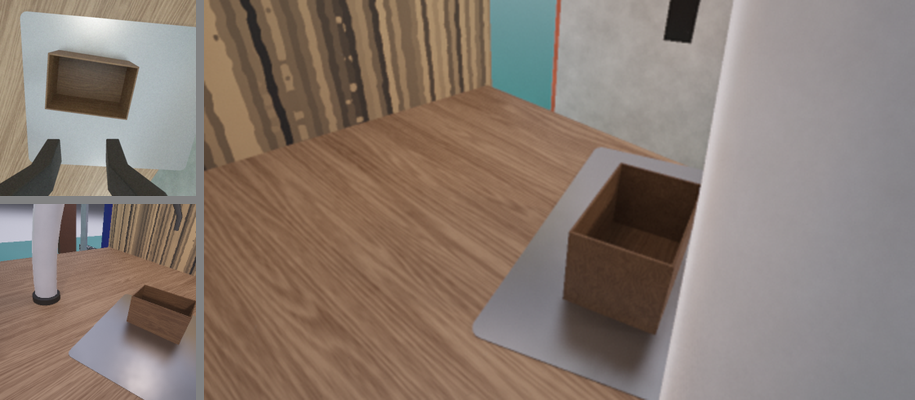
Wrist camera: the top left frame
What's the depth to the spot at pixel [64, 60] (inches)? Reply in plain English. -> Roughly 13.6in.
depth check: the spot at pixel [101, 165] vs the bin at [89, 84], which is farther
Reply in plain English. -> It's the spot at pixel [101, 165].
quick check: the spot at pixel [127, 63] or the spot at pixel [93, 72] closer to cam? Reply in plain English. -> Going with the spot at pixel [127, 63].
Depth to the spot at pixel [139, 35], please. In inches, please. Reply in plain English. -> Around 13.2in.
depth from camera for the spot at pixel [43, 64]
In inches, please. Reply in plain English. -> Maybe 13.8in.
